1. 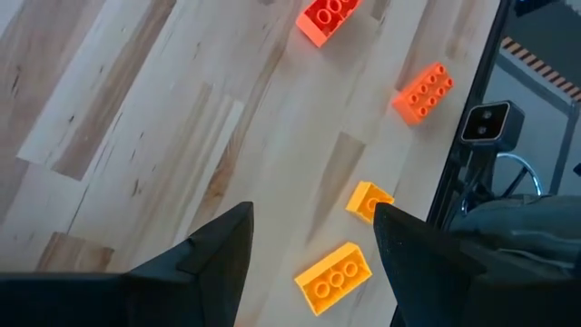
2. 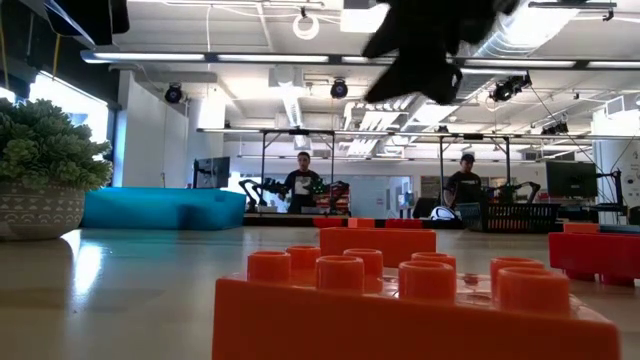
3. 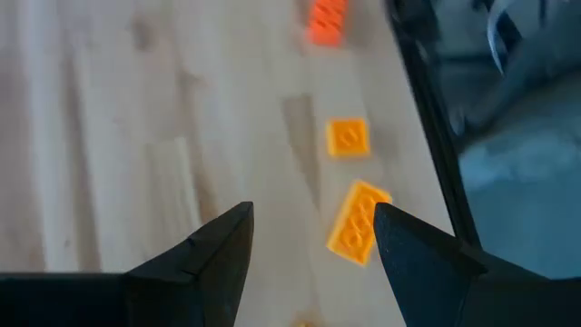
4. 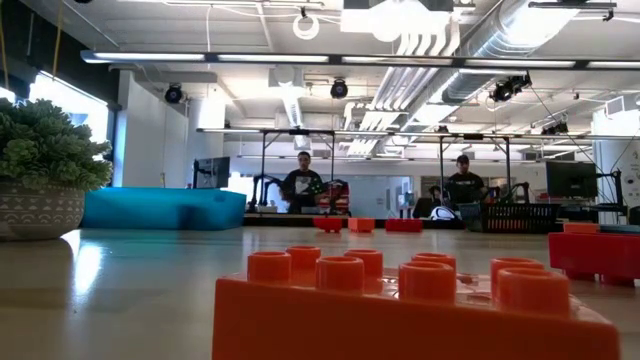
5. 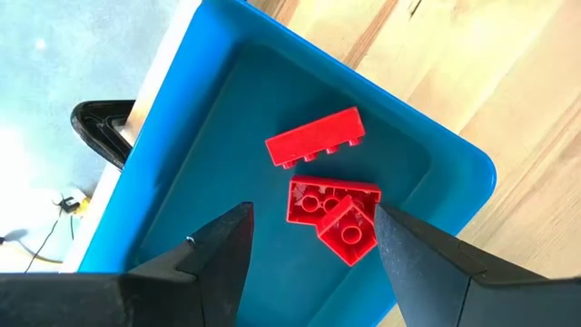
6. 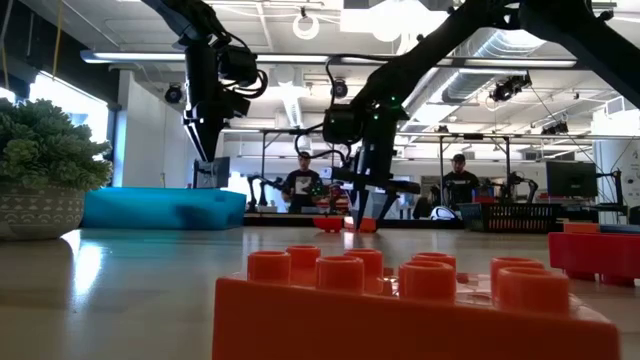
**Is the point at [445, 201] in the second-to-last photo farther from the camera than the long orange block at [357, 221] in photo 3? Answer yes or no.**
no

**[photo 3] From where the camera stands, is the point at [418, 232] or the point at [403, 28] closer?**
the point at [418, 232]

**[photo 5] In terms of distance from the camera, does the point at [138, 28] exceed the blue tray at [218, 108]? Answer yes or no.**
yes

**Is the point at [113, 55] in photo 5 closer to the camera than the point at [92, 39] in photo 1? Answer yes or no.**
no

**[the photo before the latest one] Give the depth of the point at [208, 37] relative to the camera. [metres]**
0.180 metres

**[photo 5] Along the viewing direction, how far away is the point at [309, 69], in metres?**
0.217 metres

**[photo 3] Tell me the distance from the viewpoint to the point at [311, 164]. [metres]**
0.279 metres

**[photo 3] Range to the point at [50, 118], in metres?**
0.266 metres

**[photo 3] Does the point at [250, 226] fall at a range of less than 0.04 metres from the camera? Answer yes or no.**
no

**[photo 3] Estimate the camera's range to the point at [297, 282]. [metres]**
0.261 metres

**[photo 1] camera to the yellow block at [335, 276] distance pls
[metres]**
0.265 metres

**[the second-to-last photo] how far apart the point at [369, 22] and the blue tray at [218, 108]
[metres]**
0.130 metres

